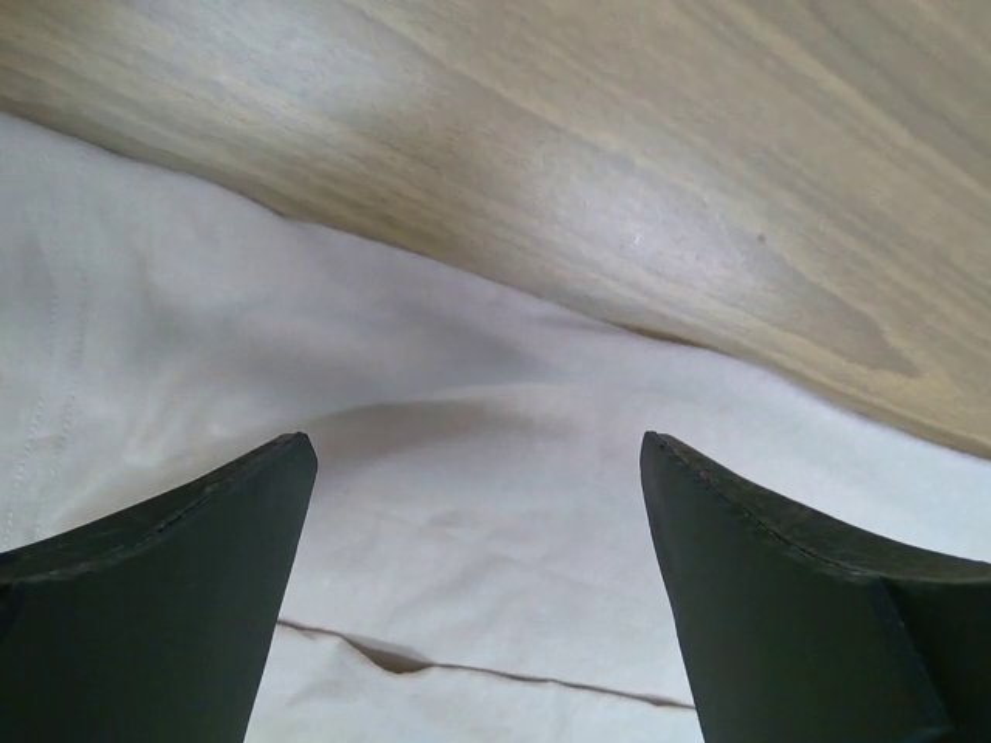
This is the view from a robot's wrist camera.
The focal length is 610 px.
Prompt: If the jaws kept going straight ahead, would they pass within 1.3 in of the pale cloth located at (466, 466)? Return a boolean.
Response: false

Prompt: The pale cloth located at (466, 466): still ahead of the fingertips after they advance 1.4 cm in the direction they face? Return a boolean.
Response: true

